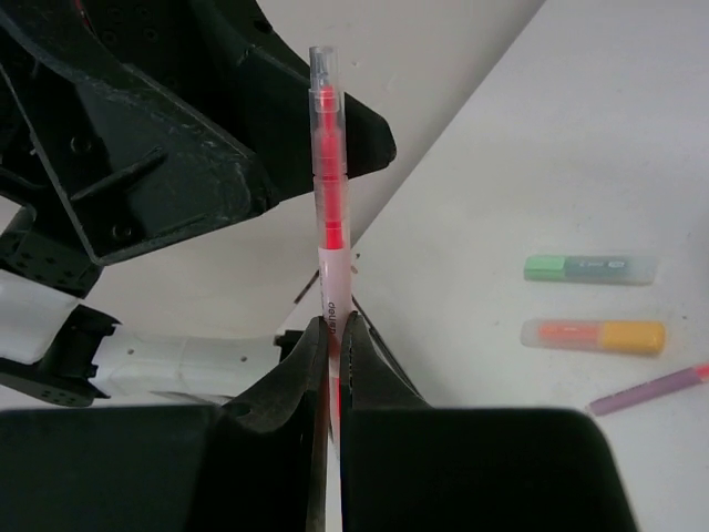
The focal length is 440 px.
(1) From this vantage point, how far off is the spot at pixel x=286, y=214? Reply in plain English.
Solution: Around 69.6 cm.
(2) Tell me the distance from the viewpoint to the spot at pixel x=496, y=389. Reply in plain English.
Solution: Depth: 41.9 cm.
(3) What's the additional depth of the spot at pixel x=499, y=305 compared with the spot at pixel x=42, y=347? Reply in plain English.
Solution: 7.9 cm farther.
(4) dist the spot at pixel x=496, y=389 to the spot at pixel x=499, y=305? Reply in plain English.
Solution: About 9.0 cm, straight-line.
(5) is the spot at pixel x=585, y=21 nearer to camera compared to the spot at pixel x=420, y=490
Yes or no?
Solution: No
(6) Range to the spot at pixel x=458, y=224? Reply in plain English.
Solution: Around 56.9 cm.
